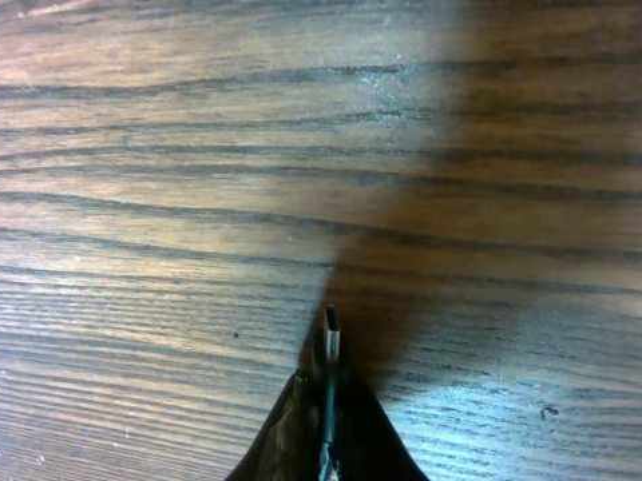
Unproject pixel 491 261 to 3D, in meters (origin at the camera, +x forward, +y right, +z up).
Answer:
(0.071, 0.029, -0.003)

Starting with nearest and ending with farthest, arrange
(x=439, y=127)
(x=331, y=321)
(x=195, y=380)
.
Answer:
(x=439, y=127)
(x=331, y=321)
(x=195, y=380)

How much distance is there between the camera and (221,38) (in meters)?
0.07

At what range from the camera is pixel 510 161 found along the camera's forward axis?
6.2 centimetres

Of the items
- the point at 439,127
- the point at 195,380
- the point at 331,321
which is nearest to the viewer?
the point at 439,127

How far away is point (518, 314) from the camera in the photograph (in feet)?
0.24

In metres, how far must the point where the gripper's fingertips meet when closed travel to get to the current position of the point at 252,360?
0.02

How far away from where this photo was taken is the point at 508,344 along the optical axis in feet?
0.26

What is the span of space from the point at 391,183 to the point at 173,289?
0.06 meters

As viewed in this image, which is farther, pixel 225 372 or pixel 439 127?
pixel 225 372

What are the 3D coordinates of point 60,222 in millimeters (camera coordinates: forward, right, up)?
(96, -56, 4)

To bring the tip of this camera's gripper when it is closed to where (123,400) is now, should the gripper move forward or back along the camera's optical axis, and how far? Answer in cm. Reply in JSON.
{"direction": "forward", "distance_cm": 3.0}

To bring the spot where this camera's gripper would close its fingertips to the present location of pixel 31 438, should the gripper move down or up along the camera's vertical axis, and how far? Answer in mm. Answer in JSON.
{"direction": "down", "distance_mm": 34}

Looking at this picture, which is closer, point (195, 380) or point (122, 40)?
point (122, 40)

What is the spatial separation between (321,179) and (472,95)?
27 mm

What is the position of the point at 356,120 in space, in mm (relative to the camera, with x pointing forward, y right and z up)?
(66, 6, 18)

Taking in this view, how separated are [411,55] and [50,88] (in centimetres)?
6.5

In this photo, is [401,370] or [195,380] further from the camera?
[195,380]

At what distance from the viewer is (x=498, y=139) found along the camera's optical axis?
0.202 feet

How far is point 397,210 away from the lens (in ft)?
0.23

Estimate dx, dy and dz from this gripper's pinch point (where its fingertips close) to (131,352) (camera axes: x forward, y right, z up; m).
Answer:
(0.017, -0.052, 0.006)

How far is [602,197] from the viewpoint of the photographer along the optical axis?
61 millimetres

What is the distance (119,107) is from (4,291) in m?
0.07

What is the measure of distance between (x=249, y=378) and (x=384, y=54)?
0.08 meters

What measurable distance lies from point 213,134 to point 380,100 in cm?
2.9

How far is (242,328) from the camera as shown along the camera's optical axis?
9.6 cm

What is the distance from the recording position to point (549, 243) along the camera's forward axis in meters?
0.07
